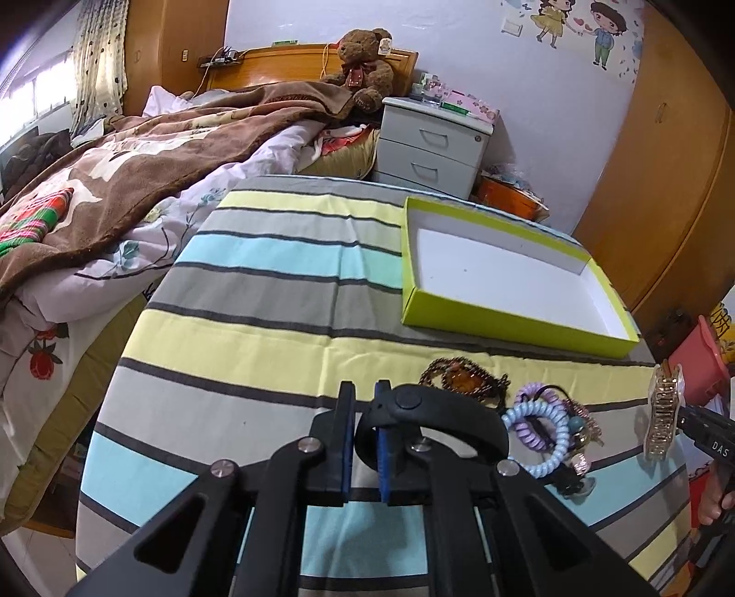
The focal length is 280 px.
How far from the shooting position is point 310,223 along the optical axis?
0.27m

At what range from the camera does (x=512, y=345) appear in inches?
8.11

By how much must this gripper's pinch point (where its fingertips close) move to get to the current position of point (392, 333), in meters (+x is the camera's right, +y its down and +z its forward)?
(0.020, -0.023, 0.065)

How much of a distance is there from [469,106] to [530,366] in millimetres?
1205

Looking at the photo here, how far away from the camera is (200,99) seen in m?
1.03

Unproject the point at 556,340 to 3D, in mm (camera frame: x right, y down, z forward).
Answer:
(167, 21, 202)

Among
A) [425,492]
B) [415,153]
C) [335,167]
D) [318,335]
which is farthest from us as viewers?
[415,153]

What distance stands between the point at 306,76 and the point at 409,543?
177.0 centimetres

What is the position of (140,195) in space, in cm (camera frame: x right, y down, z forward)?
(-40.1, -21.6, 35.5)

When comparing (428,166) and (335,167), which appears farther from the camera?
(428,166)

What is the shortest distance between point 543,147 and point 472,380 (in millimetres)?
1416

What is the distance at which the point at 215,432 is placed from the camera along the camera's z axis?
13.1cm

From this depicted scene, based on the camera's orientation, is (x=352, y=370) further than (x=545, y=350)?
No

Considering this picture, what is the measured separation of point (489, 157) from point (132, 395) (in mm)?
1518

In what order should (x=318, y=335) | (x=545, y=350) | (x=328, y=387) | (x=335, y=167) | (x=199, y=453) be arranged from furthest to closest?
1. (x=335, y=167)
2. (x=545, y=350)
3. (x=318, y=335)
4. (x=328, y=387)
5. (x=199, y=453)

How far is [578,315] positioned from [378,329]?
0.774ft

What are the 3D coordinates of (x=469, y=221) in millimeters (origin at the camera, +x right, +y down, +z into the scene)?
(118, -106, 286)

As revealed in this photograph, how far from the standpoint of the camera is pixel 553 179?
3.443 feet

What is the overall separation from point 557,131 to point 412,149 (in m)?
0.79

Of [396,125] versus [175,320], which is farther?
[396,125]

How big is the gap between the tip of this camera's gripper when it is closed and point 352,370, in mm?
42

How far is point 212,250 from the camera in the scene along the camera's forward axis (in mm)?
226

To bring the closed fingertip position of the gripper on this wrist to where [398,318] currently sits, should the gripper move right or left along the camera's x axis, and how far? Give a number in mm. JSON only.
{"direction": "right", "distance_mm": 25}

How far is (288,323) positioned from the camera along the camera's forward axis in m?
0.19

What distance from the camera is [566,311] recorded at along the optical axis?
24.9 cm

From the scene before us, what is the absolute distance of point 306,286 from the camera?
0.21 meters

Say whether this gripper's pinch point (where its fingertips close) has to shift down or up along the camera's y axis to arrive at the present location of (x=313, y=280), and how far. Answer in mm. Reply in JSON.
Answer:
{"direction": "up", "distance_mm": 62}
